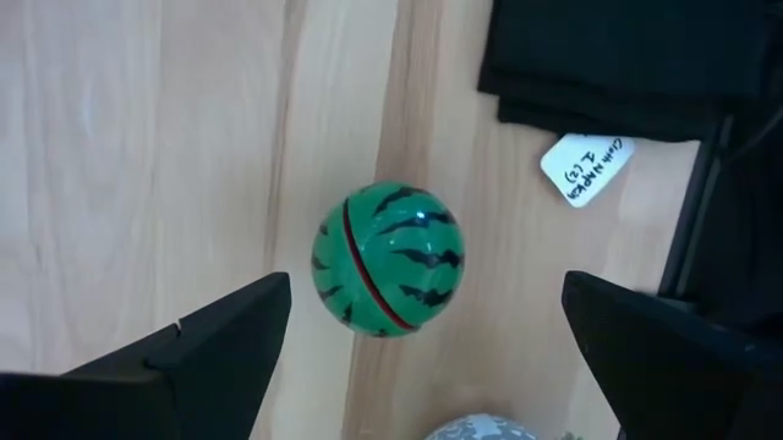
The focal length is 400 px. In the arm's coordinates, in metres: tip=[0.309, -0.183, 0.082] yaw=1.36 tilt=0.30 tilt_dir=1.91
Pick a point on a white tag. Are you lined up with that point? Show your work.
White tag: pixel (585, 158)
Where the gripper would land: (403, 265)
Error right in the image ~ 0.111 m
Error up in the image ~ 0.034 m
Image right, in the arm's axes = (cos(yaw), sin(yaw)) = (cos(1.36), sin(1.36)) = (0.209, 0.978)
Image up, in the arm's axes = (-sin(yaw), cos(yaw)) = (-0.978, 0.209)
Move = error right * image right + error up * image up = 0.111 * (0.209, 0.978) + 0.034 * (-0.978, 0.209) = (-0.010, 0.116) m
New position = tip + move = (0.309, -0.183) + (-0.010, 0.116) = (0.299, -0.067) m
Distance to move = sqrt((-0.010)**2 + 0.116**2) = 0.116 m
Lined up (within 0.02 m)? 0.116 >= 0.02, so no
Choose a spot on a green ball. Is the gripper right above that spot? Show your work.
Green ball: pixel (387, 246)
Where the gripper would land: (403, 265)
Error right in the image ~ -0.004 m
Error up in the image ~ 0.006 m
Image right, in the arm's axes = (cos(yaw), sin(yaw)) = (cos(1.36), sin(1.36)) = (0.209, 0.978)
Image up, in the arm's axes = (-sin(yaw), cos(yaw)) = (-0.978, 0.209)
Move = error right * image right + error up * image up = -0.004 * (0.209, 0.978) + 0.006 * (-0.978, 0.209) = (-0.007, -0.003) m
New position = tip + move = (0.309, -0.183) + (-0.007, -0.003) = (0.302, -0.186) m
Distance to move = sqrt((-0.007)**2 + (-0.003)**2) = 0.008 m
Lined up (within 0.02 m)? 0.008 < 0.02, so yes
